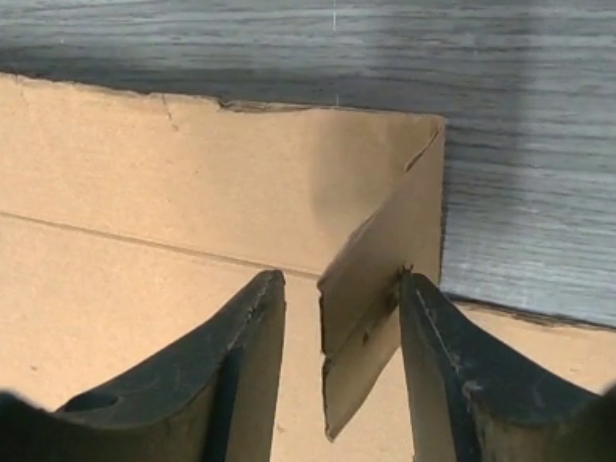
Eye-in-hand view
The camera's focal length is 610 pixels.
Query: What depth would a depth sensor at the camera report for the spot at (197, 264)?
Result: 207 millimeters
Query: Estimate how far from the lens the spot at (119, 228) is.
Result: 213 millimeters
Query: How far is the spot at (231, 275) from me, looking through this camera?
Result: 204 millimeters
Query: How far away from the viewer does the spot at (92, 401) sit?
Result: 75 millimeters
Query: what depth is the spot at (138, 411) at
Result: 68 millimeters
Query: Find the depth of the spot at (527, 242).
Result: 162 millimeters
